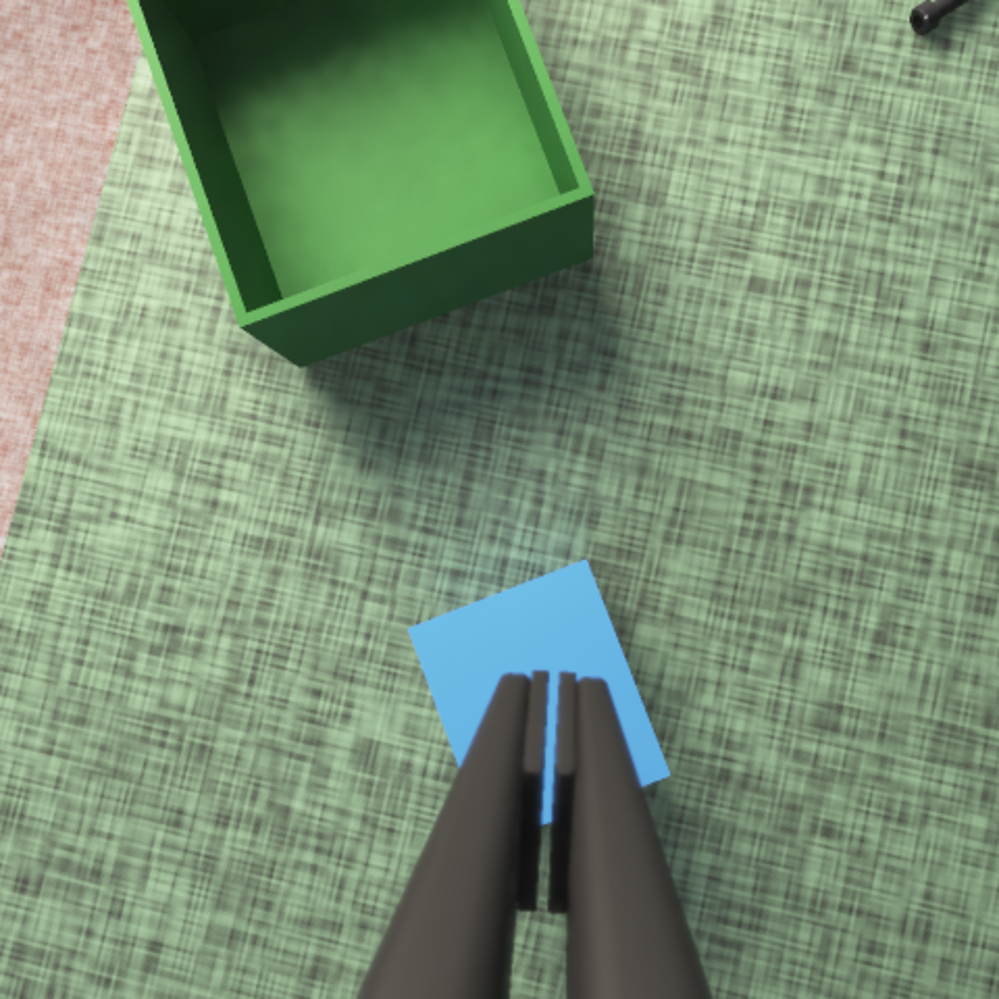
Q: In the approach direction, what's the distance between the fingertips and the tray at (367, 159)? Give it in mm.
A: 179
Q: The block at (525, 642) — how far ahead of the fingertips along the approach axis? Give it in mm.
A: 87
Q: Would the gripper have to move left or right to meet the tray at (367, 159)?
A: left
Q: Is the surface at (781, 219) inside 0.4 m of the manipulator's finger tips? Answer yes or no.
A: Yes.
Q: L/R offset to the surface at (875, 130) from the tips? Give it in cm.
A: right by 8.5
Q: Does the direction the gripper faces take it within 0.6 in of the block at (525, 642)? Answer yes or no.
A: No.
